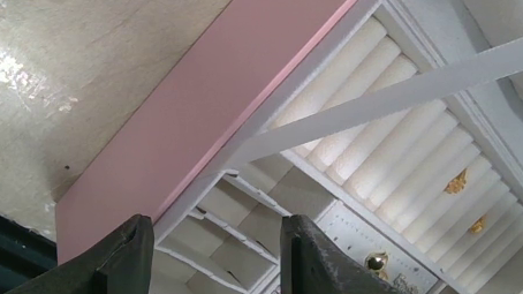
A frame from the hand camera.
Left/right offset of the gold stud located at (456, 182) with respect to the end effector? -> Looks like 113 millimeters right.
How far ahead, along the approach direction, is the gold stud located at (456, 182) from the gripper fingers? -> The gold stud located at (456, 182): 71 millimeters.
